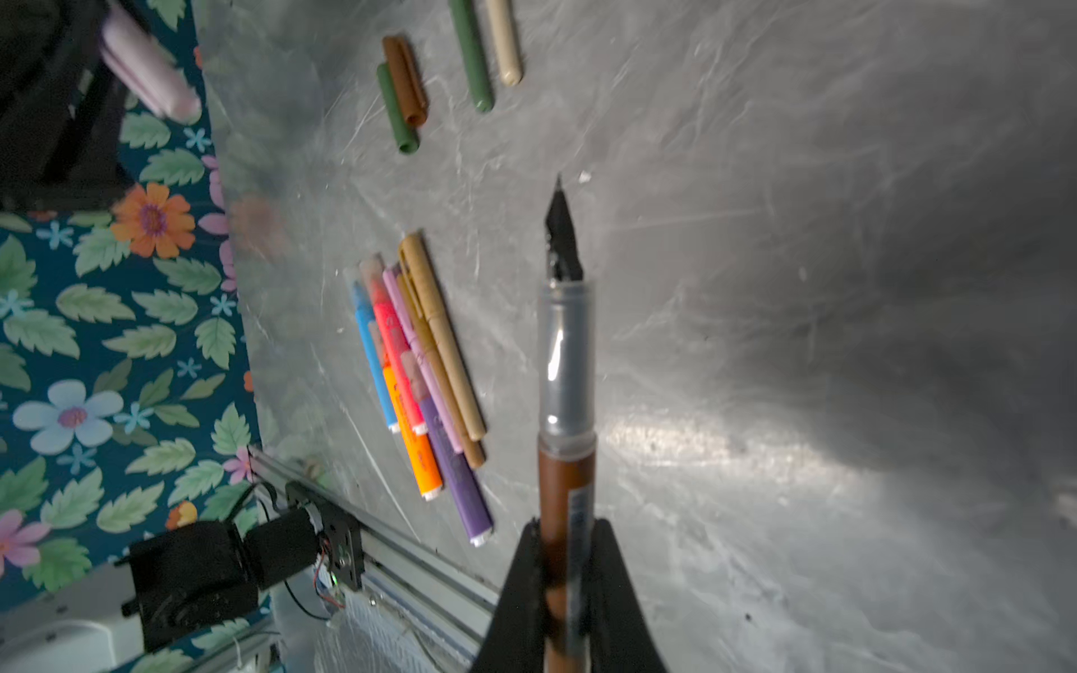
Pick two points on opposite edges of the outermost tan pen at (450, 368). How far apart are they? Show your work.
True span ~ 13.5 cm
Edge pixels: (406, 236), (474, 440)
Span in the image = sqrt((474 - 406)**2 + (440 - 236)**2) = 215 px
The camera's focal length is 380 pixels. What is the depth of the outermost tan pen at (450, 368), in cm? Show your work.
Depth = focal length * true span / span in the image = 380 * 13.5 / 215 = 23.9 cm
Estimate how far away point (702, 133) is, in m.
0.145
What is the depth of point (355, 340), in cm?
34.9
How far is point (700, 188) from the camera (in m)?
0.147
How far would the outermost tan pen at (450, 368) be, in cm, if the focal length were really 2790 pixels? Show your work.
Depth = focal length * true span / span in the image = 2790 * 13.5 / 215 = 175.2 cm
